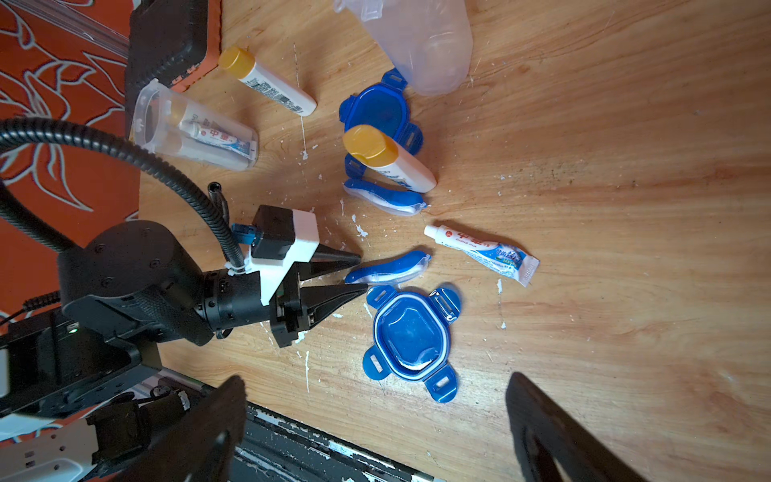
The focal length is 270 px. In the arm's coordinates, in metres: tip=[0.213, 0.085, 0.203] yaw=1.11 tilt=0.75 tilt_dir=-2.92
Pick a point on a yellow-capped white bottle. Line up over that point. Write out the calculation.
Yellow-capped white bottle: pixel (393, 166)
Going straight down, the gripper lands at: (478, 309)
Gap right in the image ≈ -0.043 m
Gap up in the image ≈ 0.109 m
Image right, in the arm's axes = (cos(yaw), sin(yaw)) = (cos(1.11), sin(1.11)) = (0.445, 0.896)
Image up, in the arm's axes = (-sin(yaw), cos(yaw)) = (-0.896, 0.445)
Move = gap right × image right + gap up × image up = -0.043 × (0.445, 0.896) + 0.109 × (-0.896, 0.445) = (-0.117, 0.010) m
Target = tip + move = (0.213, 0.085) + (-0.117, 0.010) = (0.096, 0.095) m
Length of the move = √((-0.117)² + 0.010²) = 0.117 m
Lined up before the move (within 0.02 m)? 0.117 ≥ 0.02, so no
